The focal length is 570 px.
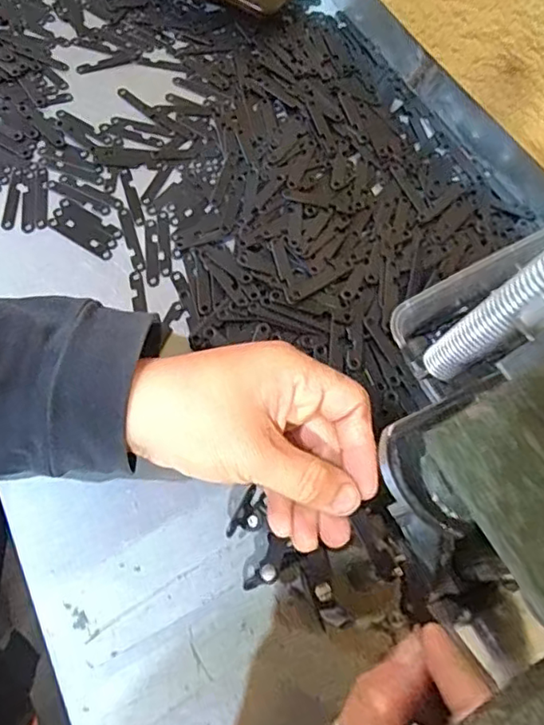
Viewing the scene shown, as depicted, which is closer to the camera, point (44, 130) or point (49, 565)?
point (49, 565)

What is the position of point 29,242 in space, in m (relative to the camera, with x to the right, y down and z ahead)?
(-0.164, -0.081, 0.359)

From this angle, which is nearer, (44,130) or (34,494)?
(34,494)

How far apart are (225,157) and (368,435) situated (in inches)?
9.15

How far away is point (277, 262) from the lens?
373mm

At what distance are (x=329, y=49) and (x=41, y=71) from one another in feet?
0.79

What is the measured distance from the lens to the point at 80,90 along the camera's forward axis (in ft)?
1.35

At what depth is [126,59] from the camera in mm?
427

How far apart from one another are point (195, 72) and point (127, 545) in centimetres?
35.4

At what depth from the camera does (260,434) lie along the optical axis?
10.15 inches

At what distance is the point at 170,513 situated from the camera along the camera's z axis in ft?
1.05

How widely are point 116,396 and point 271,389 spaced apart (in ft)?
0.23

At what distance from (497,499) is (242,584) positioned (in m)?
0.24

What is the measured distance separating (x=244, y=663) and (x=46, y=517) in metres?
0.12

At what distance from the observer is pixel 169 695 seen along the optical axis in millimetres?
295

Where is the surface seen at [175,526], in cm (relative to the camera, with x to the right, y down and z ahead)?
(-5.4, 8.5, 31.9)

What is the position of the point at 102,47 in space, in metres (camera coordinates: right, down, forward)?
(-0.142, -0.265, 0.429)

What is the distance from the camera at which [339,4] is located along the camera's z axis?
482 millimetres

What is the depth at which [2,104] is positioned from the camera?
15.38 inches

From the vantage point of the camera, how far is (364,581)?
12.43 inches

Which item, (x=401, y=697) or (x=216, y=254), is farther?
(x=216, y=254)

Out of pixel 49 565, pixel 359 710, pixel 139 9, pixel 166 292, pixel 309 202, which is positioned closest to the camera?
pixel 359 710

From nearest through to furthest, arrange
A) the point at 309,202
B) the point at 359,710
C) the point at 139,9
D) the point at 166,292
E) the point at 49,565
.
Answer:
the point at 359,710 → the point at 49,565 → the point at 166,292 → the point at 309,202 → the point at 139,9
